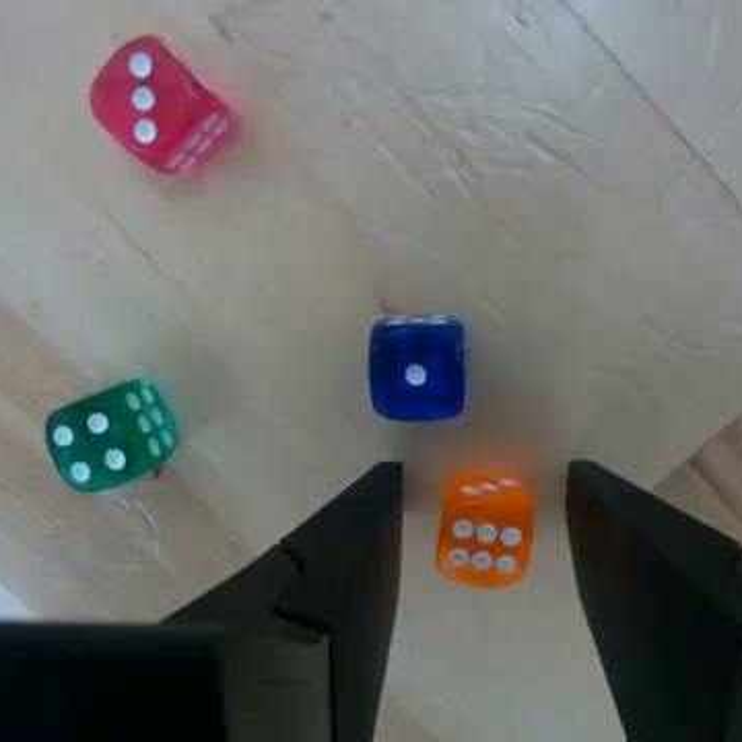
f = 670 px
What lateral offset separates the red die at 167,120 from the gripper's fingertips?
1: 0.045 m left 2: 0.045 m right
1
Align with the small blue plastic die at 415,343: left or right?
1: right 2: left
2
Find the gripper displacement, left-right and up-down in the camera view, that aligns it with the small orange die at 485,538.
0.001 m left and 0.002 m down.
